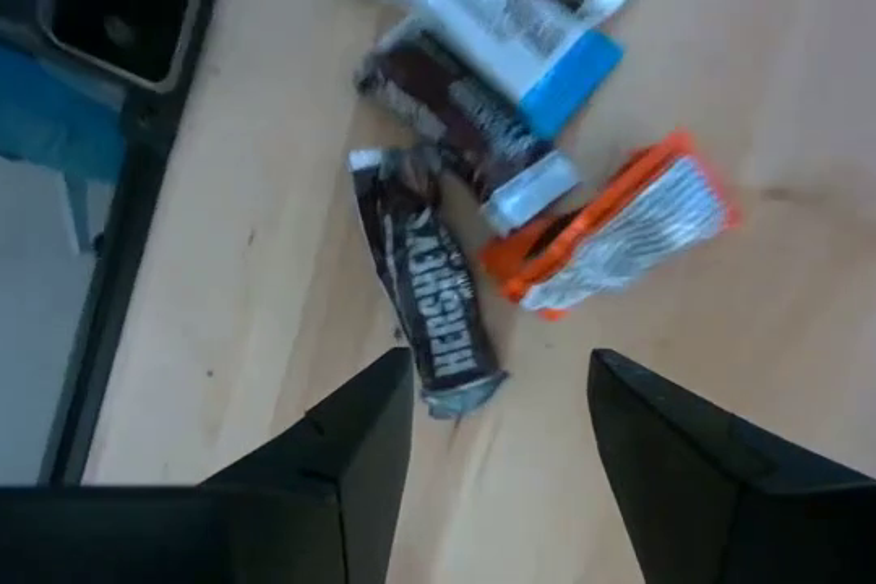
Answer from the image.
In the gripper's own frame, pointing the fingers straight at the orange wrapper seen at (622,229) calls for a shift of 3.0 cm to the right and 2.3 cm up.
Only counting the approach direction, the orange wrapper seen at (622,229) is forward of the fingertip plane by 3.5 cm.
